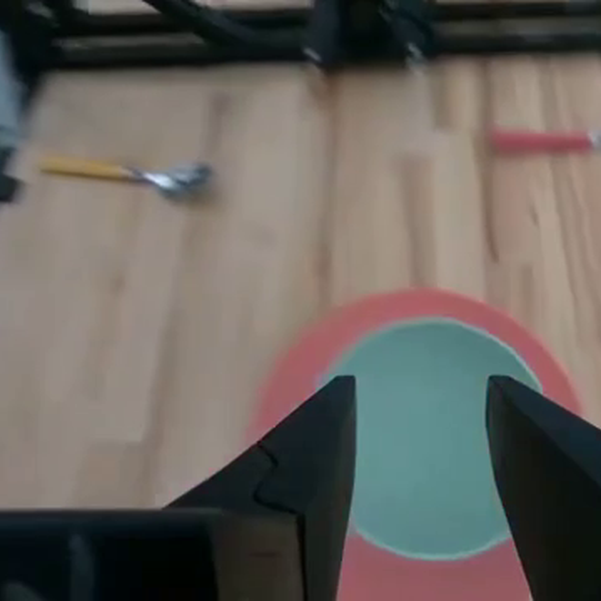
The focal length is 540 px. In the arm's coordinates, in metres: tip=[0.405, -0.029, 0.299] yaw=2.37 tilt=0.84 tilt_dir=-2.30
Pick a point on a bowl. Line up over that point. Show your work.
Bowl: pixel (431, 424)
Where the gripper would land: (416, 525)
Offset right in the picture ~ 0.013 m
Offset up in the picture ~ 0.070 m
Picture right, in the arm's axes = (cos(yaw), sin(yaw)) = (cos(2.37), sin(2.37)) = (-0.717, 0.697)
Picture up, in the arm's axes = (-sin(yaw), cos(yaw)) = (-0.697, -0.717)
Move = offset right * picture right + offset up * picture up = 0.013 * (-0.717, 0.697) + 0.070 * (-0.697, -0.717) = (-0.058, -0.041) m
Goal = tip + move = (0.405, -0.029) + (-0.058, -0.041) = (0.347, -0.070) m
Length of the move = sqrt((-0.058)**2 + (-0.041)**2) = 0.071 m
Lined up before moving (within 0.02 m)? 0.071 >= 0.02, so no
